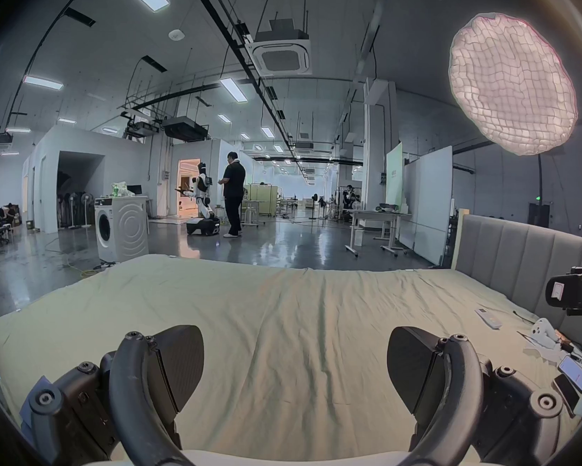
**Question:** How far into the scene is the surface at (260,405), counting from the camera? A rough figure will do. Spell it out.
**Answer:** Twenty-six centimetres.

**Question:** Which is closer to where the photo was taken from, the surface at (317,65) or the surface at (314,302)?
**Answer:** The surface at (314,302).

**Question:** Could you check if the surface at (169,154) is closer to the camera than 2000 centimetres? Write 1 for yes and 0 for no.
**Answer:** 1

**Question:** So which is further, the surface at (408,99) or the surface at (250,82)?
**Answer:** The surface at (408,99).

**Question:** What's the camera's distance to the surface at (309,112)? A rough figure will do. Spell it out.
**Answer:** Six hundred sixty-nine centimetres.

